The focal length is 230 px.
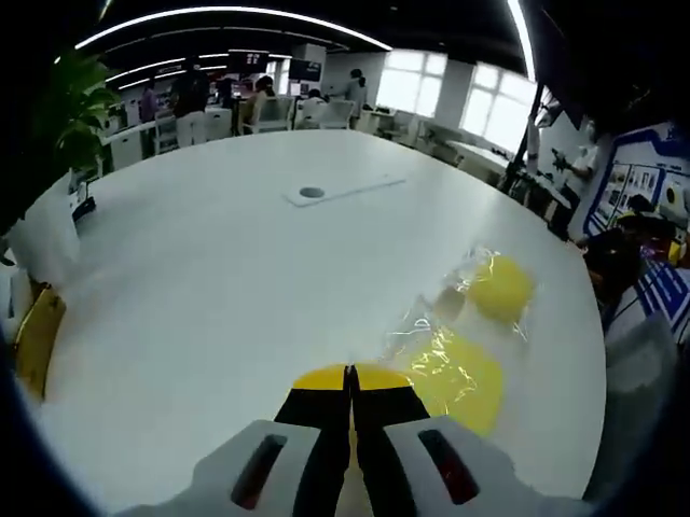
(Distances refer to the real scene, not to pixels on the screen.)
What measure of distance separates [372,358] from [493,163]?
224.9 cm

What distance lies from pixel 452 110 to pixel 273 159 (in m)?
5.062

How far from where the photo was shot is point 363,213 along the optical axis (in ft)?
1.127

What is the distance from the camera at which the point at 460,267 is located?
0.916 feet

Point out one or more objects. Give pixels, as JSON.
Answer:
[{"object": "flat yellow silicone block", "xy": [461, 375]}]

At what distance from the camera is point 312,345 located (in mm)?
167

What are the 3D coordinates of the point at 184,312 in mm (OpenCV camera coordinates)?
(-146, 49, 160)

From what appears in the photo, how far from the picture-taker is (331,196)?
14.70 inches

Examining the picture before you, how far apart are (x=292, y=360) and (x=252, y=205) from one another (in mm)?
247

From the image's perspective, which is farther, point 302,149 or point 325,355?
point 302,149

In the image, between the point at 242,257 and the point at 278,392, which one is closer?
the point at 278,392

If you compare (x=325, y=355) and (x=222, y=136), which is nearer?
(x=325, y=355)

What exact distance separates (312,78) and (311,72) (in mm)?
100

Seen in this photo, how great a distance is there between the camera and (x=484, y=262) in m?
0.241

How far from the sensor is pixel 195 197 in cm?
31.4

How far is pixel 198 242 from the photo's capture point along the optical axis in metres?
0.232

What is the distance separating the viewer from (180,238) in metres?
0.232

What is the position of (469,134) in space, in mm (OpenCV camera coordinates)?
(2505, -2587, 3751)
